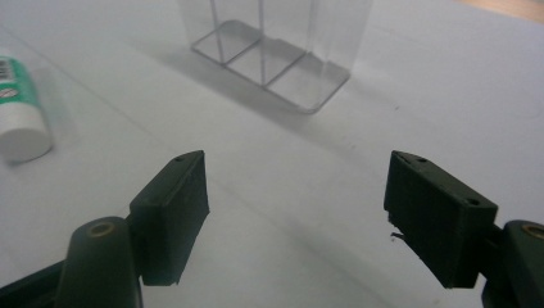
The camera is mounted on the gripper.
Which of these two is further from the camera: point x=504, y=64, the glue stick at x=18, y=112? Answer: It's point x=504, y=64.
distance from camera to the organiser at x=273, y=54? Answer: Approximately 7.4 inches.
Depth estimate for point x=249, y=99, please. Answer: Somewhere near 8.0 inches.
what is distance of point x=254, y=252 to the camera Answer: I'd estimate 5.5 inches.
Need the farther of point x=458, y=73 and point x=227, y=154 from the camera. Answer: That's point x=458, y=73.
